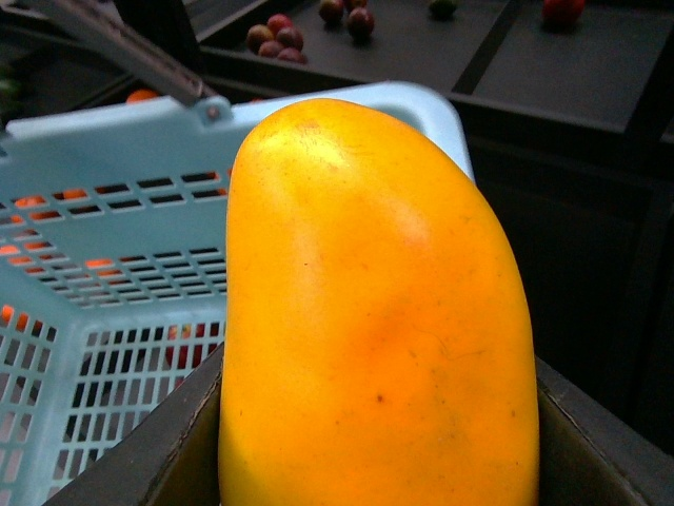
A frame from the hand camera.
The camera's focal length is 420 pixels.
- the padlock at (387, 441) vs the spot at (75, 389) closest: Not visible
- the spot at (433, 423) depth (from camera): 6.4 cm
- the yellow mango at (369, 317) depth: 6.5 cm
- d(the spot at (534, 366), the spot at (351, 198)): 4.6 cm
